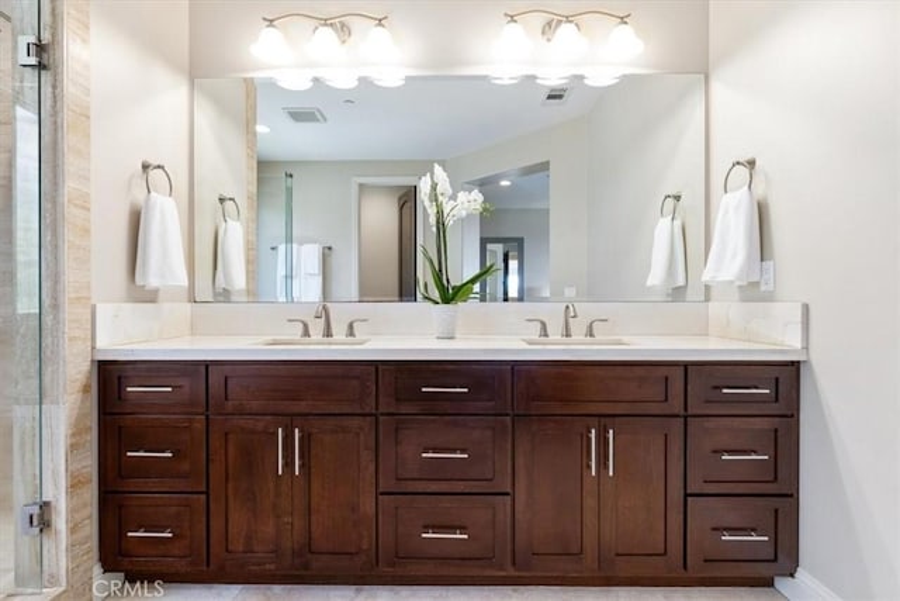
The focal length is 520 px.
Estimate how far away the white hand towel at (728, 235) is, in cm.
206.1
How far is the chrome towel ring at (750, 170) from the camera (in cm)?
212.1
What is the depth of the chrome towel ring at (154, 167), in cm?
216.6
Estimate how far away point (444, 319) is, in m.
2.27
